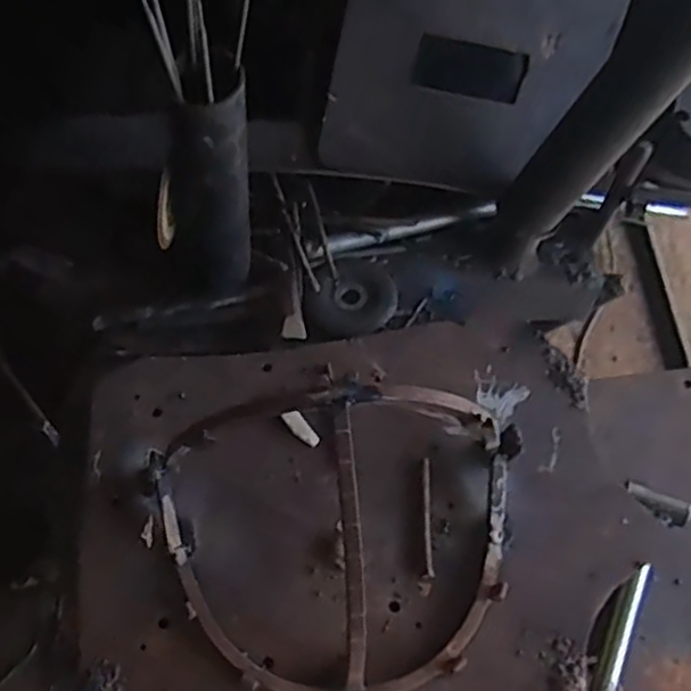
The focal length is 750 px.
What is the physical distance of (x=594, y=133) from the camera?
23.72 inches

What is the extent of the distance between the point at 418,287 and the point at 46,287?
347mm

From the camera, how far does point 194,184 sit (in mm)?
538

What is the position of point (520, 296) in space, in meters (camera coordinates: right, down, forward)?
(0.151, -0.039, 0.725)

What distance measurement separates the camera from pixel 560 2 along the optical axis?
66.1 cm

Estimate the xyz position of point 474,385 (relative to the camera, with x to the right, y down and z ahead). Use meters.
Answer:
(0.097, 0.035, 0.620)

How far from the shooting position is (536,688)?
51.0cm

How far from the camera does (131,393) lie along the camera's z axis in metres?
0.584

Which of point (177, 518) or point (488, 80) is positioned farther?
point (488, 80)

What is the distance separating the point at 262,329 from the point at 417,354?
128 millimetres

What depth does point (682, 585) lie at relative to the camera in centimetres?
87.9

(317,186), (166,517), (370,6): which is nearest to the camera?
(166,517)

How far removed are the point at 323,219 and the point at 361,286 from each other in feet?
0.226

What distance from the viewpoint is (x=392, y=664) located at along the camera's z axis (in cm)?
50.8

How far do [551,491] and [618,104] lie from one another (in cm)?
27.3

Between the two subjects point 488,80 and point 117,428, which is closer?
point 117,428

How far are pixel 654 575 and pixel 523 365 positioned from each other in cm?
39.6

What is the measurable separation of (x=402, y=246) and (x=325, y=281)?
86mm

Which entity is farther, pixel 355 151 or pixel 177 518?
pixel 355 151

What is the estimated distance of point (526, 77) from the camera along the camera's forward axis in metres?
0.682

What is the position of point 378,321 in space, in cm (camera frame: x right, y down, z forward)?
(2.3, -1.7, 65.6)

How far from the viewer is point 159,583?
0.512 meters

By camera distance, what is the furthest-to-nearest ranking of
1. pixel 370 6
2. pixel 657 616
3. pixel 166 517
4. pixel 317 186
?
1. pixel 657 616
2. pixel 317 186
3. pixel 370 6
4. pixel 166 517
